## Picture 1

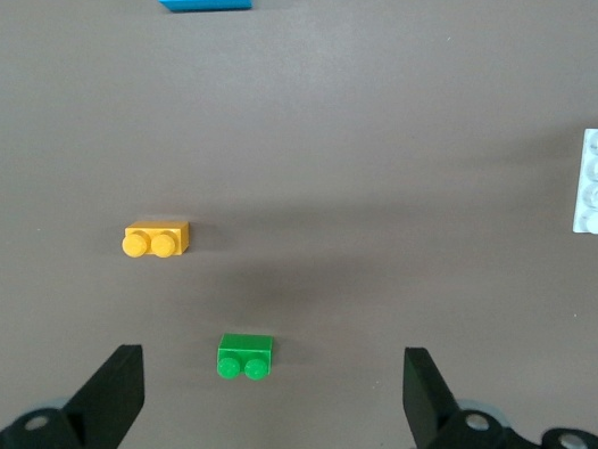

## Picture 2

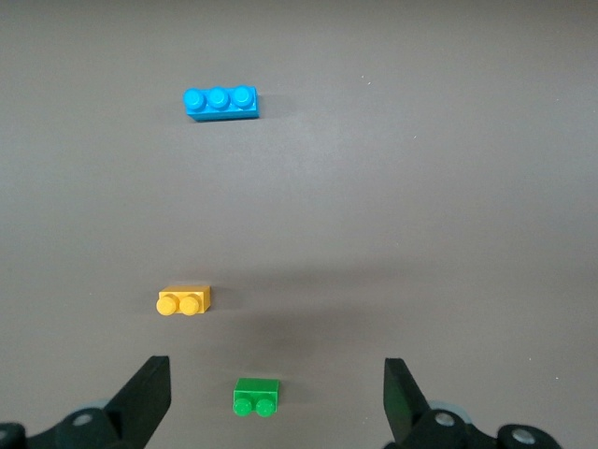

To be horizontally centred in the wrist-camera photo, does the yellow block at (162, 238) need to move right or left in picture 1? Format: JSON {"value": "right"}
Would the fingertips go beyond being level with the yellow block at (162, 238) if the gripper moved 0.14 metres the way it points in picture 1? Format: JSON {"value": false}
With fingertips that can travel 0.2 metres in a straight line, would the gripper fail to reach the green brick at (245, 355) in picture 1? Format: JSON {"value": true}
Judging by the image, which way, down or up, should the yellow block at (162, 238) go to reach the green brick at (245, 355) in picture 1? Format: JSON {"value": "down"}
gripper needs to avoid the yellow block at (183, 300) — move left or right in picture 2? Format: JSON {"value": "right"}
